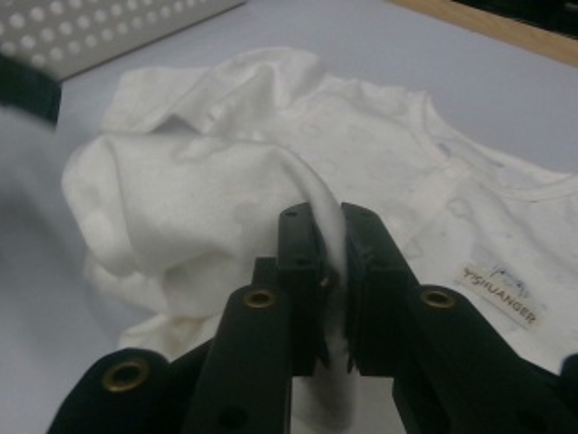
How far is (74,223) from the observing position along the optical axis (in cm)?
22.5

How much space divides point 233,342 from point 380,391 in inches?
4.88

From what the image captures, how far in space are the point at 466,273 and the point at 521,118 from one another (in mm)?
153

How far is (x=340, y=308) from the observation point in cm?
8.7

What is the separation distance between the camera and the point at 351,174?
0.812ft

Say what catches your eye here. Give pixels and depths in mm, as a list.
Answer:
- garment (329, 217): 94 mm

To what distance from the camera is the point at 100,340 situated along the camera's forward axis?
7.07 inches

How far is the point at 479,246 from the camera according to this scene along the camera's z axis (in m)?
0.208

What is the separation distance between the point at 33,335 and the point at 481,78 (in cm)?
35.1

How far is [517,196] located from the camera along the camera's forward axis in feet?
0.765

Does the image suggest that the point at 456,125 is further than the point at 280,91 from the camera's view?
No

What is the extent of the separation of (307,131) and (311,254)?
20.6 centimetres

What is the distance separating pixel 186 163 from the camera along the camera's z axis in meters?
0.117

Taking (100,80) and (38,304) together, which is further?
(100,80)

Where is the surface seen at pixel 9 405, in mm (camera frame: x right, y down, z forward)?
(-119, 81, 165)

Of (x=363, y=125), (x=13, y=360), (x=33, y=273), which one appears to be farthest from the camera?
(x=363, y=125)

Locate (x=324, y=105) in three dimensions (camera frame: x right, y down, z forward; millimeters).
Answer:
(26, -83, 294)

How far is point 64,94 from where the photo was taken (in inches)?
12.16
